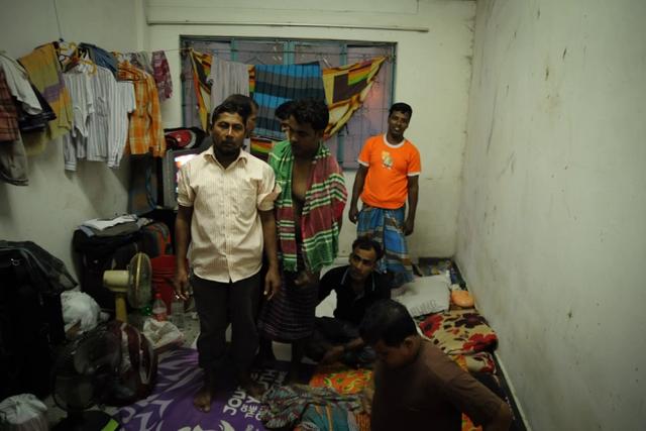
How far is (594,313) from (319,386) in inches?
56.4

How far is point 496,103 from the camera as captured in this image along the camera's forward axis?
3148 mm

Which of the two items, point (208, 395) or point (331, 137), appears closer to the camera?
point (208, 395)

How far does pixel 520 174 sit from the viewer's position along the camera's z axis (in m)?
2.46

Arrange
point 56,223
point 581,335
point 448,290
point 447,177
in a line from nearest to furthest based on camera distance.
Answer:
1. point 581,335
2. point 56,223
3. point 448,290
4. point 447,177

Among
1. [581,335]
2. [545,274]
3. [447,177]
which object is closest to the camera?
[581,335]

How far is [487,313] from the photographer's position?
3016 mm

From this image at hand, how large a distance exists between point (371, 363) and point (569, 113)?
1.74m

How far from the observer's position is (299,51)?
4223 mm

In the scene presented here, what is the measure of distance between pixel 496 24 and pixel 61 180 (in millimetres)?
3568

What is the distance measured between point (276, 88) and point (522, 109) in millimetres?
2452

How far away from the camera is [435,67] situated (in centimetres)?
420

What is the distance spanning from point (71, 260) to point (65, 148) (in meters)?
0.85

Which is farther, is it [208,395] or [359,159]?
[359,159]

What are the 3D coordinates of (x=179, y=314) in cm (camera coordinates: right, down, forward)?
(-115, 79, 327)

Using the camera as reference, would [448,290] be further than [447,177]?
No

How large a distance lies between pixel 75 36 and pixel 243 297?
2581 mm

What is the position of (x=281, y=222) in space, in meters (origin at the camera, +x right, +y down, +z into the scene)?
(-0.21, 0.03, 2.03)

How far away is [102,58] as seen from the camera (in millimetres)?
3268

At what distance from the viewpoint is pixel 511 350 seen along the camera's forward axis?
2420mm

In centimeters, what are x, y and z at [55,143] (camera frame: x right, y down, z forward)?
(-193, -52, 295)

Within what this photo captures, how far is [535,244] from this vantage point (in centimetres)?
214

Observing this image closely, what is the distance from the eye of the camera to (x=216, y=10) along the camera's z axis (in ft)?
13.4
